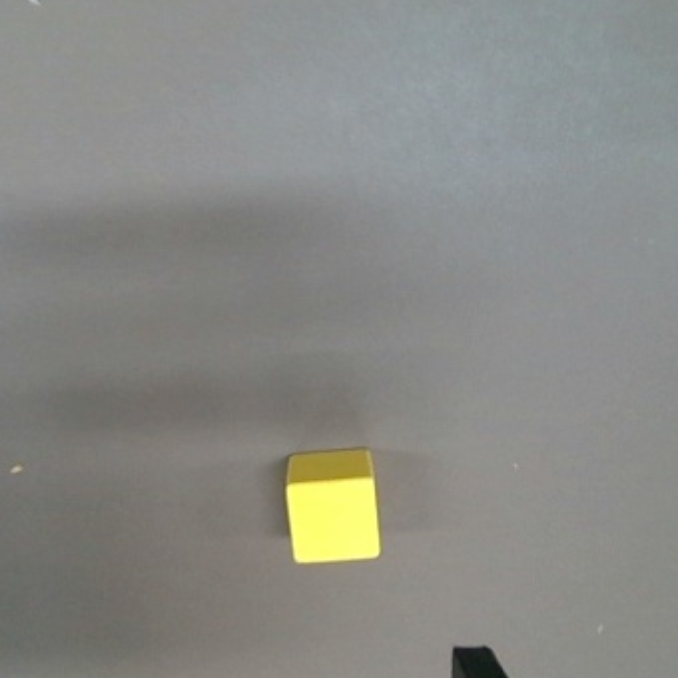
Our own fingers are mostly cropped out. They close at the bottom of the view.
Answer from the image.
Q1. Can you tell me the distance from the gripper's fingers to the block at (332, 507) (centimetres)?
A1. about 27.9 centimetres

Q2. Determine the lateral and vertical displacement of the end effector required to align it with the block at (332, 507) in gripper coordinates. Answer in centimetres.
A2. 4.5 centimetres right; 4.3 centimetres down

